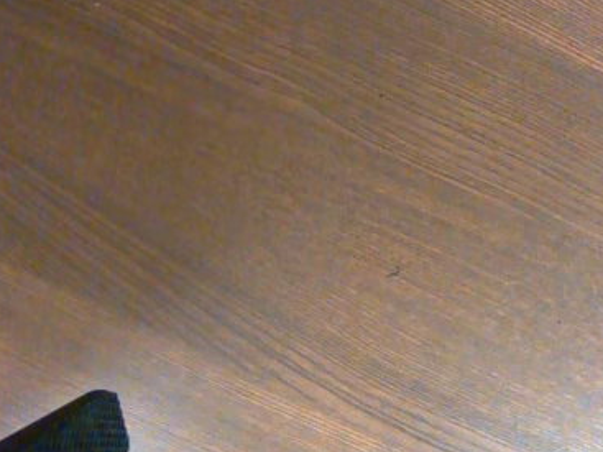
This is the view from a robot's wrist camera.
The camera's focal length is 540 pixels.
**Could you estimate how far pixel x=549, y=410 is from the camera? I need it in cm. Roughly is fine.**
33 cm

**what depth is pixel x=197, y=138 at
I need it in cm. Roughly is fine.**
36 cm

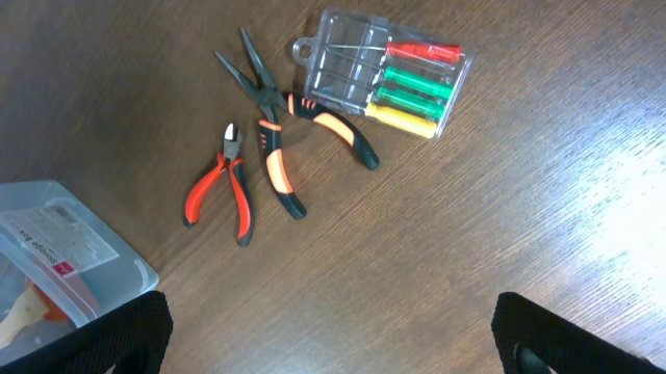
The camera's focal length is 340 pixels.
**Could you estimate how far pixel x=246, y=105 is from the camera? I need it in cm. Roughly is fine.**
30 cm

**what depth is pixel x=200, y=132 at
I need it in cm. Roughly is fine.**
32 cm

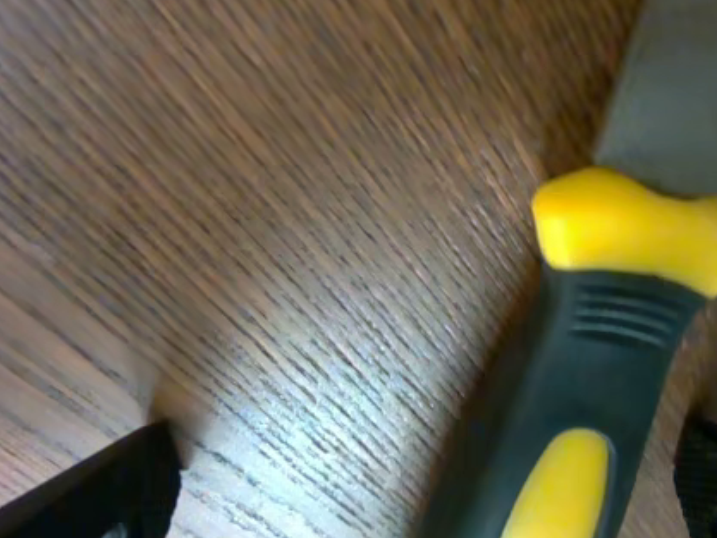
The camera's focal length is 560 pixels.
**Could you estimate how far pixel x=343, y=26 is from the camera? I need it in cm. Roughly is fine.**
7 cm

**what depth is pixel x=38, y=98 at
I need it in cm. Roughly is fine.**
7 cm

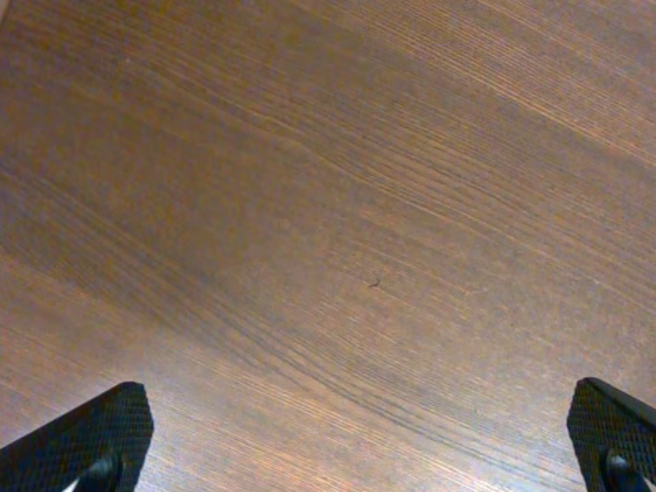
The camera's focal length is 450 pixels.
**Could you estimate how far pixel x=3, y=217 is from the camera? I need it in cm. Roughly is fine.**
37 cm

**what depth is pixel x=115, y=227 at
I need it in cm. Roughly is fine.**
37 cm

